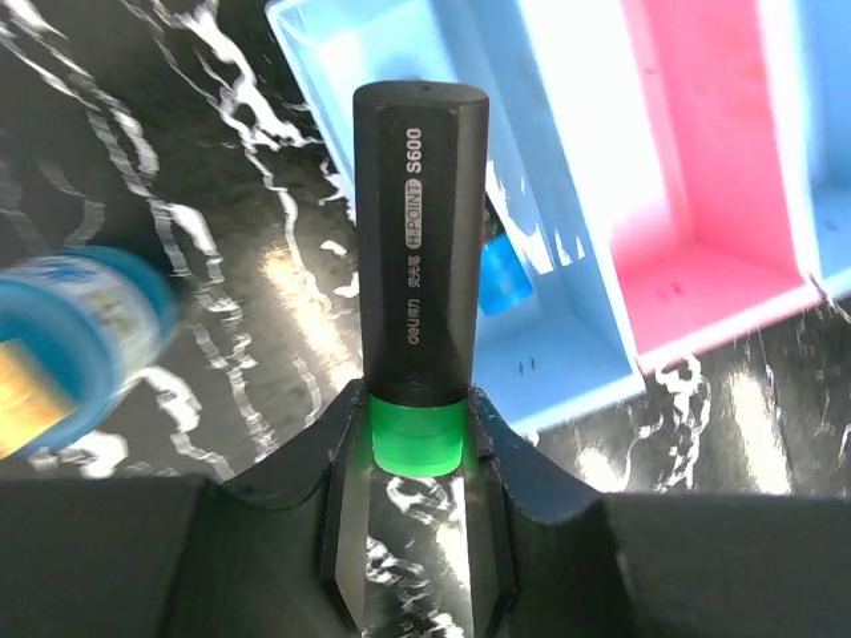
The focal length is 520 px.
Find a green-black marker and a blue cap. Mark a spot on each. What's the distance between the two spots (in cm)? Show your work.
Green-black marker: at (420, 132), depth ≈ 9.3 cm
Blue cap: at (503, 285), depth ≈ 24.1 cm
Difference across the image ≈ 4.0 cm
Depth difference = 24.1 − 9.3 = 14.8 cm
Distance = √(difference across the image² + depth difference²) = √(4.0² + 14.8²) = 15.3 cm
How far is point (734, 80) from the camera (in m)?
0.189
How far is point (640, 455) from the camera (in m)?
0.311
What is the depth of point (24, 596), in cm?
2.9
